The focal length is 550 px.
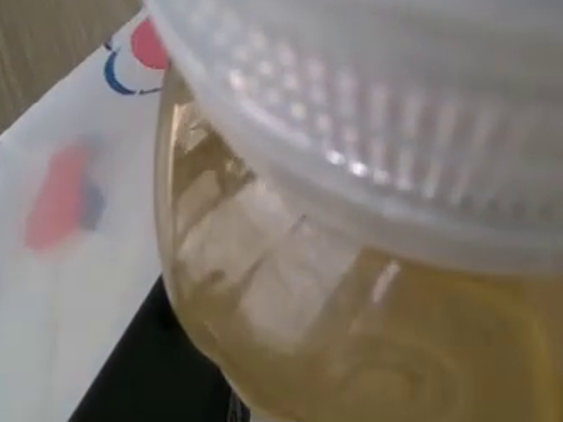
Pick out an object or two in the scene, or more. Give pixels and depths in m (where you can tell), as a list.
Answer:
- bag (5, 275): 0.158 m
- bottle (460, 309)

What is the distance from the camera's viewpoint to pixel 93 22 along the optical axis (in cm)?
25.0

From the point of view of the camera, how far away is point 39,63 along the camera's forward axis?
0.806ft

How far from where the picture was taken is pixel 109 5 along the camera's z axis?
0.827ft

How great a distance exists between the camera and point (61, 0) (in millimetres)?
258

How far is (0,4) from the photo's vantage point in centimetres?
26.3
